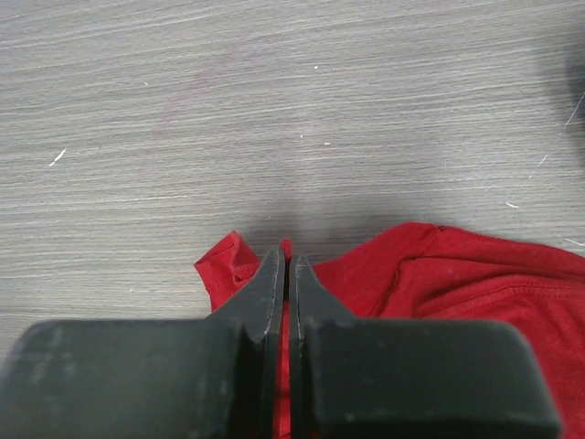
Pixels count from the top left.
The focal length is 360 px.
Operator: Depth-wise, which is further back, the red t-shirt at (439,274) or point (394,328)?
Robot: red t-shirt at (439,274)
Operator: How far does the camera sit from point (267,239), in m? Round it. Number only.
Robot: 0.29
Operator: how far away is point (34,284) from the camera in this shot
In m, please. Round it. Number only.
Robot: 0.33
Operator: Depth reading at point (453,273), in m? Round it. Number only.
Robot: 0.25
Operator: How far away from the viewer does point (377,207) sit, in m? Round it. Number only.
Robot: 0.28
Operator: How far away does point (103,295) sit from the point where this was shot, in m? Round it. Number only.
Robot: 0.32
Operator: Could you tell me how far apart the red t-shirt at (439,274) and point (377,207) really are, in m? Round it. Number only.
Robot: 0.07
